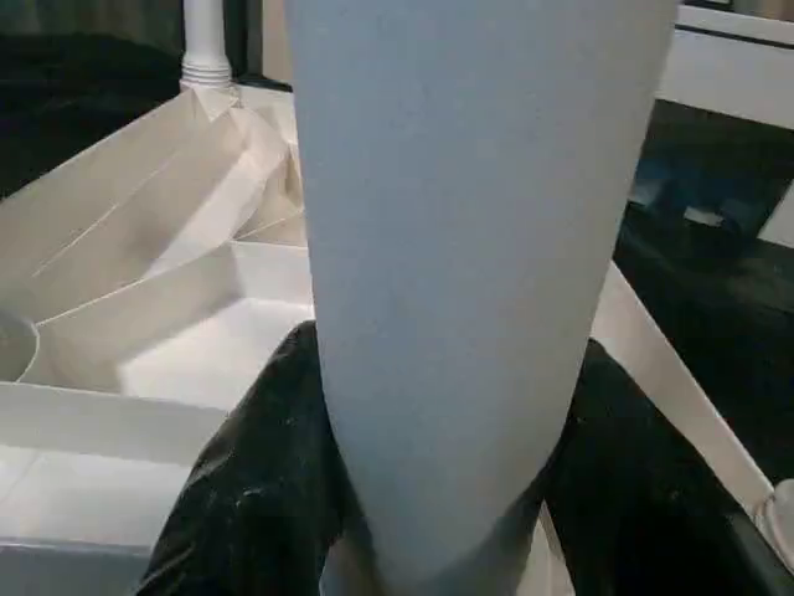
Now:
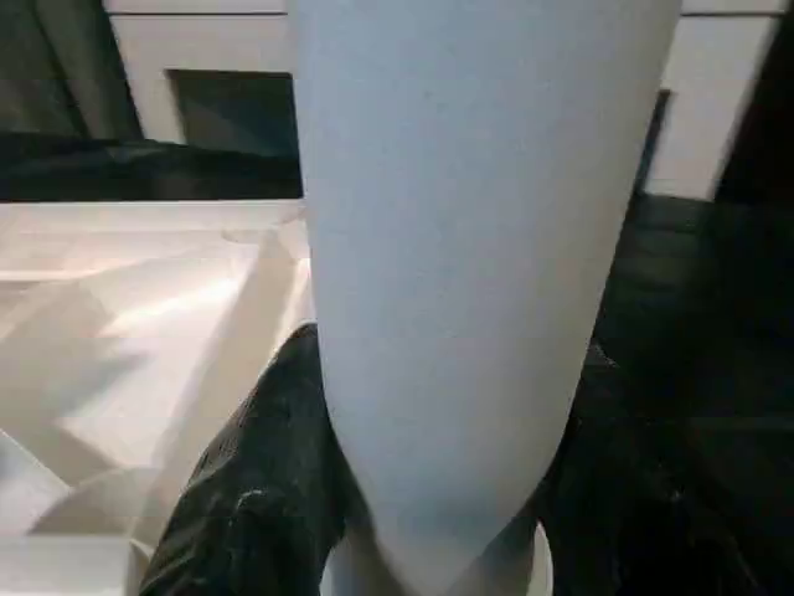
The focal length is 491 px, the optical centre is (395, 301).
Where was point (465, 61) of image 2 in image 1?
out of view
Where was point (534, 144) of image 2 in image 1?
out of view
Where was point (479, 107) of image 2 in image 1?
out of view
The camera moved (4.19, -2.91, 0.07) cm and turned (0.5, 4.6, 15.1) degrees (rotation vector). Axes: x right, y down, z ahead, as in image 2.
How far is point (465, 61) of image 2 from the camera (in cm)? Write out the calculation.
Match in image 1: out of view, so can't triangulate
Depth ≈ 4.1 cm
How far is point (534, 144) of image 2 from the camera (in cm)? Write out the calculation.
Match in image 1: out of view, so can't triangulate
Depth ≈ 4.5 cm
